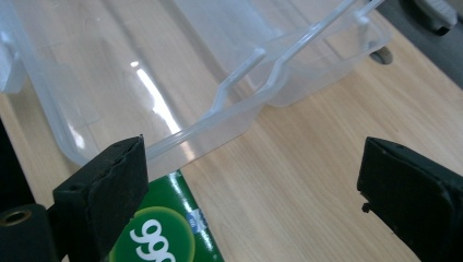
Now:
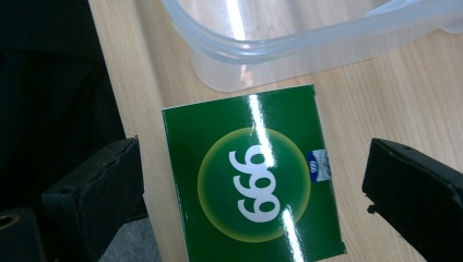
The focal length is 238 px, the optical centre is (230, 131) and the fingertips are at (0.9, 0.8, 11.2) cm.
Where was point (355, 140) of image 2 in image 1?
[249, 193]
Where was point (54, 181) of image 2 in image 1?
out of view
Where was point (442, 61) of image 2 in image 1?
[289, 123]
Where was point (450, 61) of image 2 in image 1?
[294, 122]
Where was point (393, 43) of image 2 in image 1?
[252, 119]
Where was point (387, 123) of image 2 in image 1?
[268, 174]
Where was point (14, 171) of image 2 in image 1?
out of view
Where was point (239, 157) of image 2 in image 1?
[137, 232]
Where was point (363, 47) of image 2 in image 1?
[231, 128]
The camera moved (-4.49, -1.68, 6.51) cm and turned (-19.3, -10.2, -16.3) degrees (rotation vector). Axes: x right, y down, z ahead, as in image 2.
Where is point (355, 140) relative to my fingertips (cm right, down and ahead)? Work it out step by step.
Match in image 1: (249, 193)
Lens distortion: small
With the camera's turn undone = (249, 193) rotated by (19.3, 10.2, 16.3) degrees = (284, 122)
Disparity in x = 284 - 355 = -71 px
Pixels from centre = 284 - 230 = 54 px
Depth = (focal length · move right - pixels from centre · move ahead) / disparity = (238 · (-4.49) - 54 · 6.51) / (-71) = (-1068.62 - 351.54) / (-71) = -1420.16 / (-71) = 20.0 cm
Right of the camera = (x - centre x) · depth / focal length = (355 - 230) · 20.0 / 238 = 10.5 cm
Down from the camera = (y - centre y) · depth / focal length = (140 - 131) · 20.0 / 238 = 0.8 cm
From the fingertips = (right, down, depth) - fingertips = (10.5, 0.8, 20.0) - (0.9, 0.8, 11.2) = (9.6, 0.0, 8.8) cm
If I closed now, would that point be between the fingertips? no
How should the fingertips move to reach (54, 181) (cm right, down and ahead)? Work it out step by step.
Match in image 1: out of view, so can't triangulate
Estimated depth ≈ 27.1 cm
Right of the camera ≈ -20.3 cm
Down from the camera ≈ 5.8 cm
From the fingertips = (right, down, depth) - fingertips = (-20.3, 5.8, 27.1) - (0.9, 0.8, 11.2) = (-21.2, 5.0, 15.9) cm
If I closed now, would that point be between the fingertips? no
